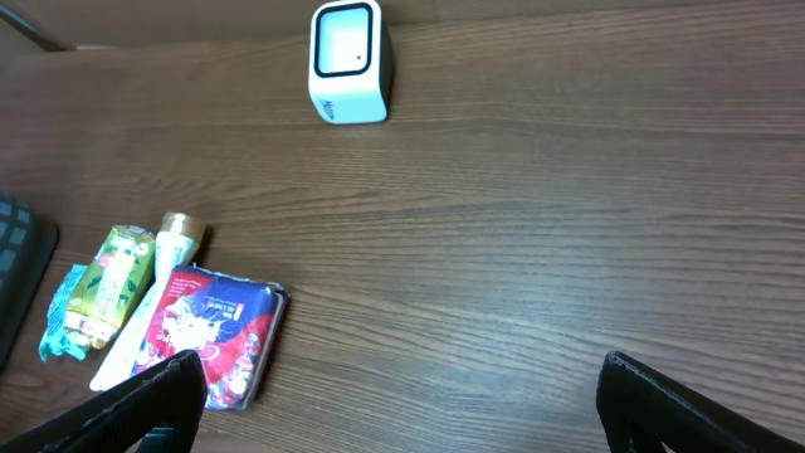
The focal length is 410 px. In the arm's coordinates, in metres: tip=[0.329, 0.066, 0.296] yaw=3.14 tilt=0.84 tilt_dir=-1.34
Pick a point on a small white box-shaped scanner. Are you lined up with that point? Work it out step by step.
Small white box-shaped scanner: pixel (350, 71)
Spot straight below the gripper: (483, 383)
Error right in the picture ≈ -0.122 m
Error up in the picture ≈ 0.332 m
Picture right, in the arm's axes = (cos(yaw), sin(yaw)) = (cos(3.14), sin(3.14)) = (-1.000, 0.002)
Picture up, in the arm's axes = (-sin(yaw), cos(yaw)) = (-0.002, -1.000)
Move = error right * picture right + error up * picture up = -0.122 * (-1.000, 0.002) + 0.332 * (-0.002, -1.000) = (0.121, -0.332) m
Target = tip + move = (0.329, 0.066) + (0.121, -0.332) = (0.450, -0.266) m
Length of the move = sqrt(0.121^2 + (-0.332)^2) = 0.353 m
Lined up (within 0.02 m)? 0.353 >= 0.02, so no
